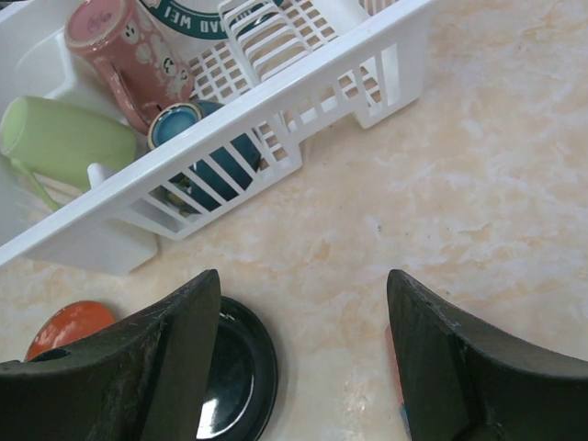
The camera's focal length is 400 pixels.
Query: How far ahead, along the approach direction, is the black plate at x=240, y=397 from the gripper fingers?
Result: 1.0 in.
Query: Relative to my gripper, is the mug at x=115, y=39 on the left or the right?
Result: Left.
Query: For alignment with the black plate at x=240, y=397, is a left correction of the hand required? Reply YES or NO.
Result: YES.
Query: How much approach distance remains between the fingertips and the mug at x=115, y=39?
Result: 12.2 in.
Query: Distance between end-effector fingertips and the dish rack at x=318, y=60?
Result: 7.2 in.
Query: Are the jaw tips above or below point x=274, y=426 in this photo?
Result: Above.
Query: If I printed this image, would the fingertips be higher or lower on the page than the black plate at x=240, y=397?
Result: Higher.
